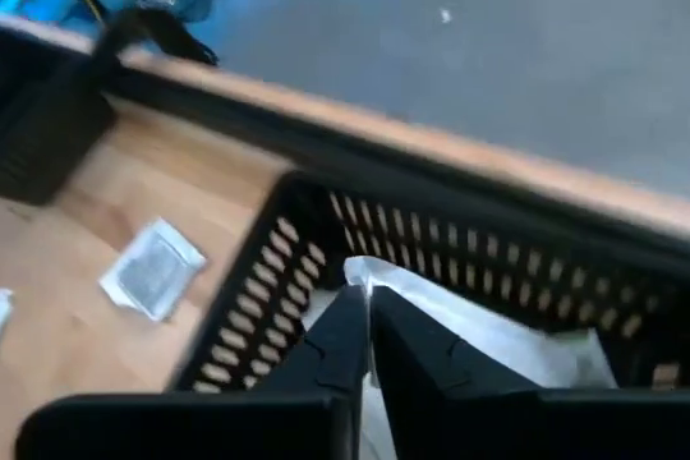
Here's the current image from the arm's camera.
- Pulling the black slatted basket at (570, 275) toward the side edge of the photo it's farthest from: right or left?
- Left.
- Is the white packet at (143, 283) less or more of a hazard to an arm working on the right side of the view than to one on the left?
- Less.
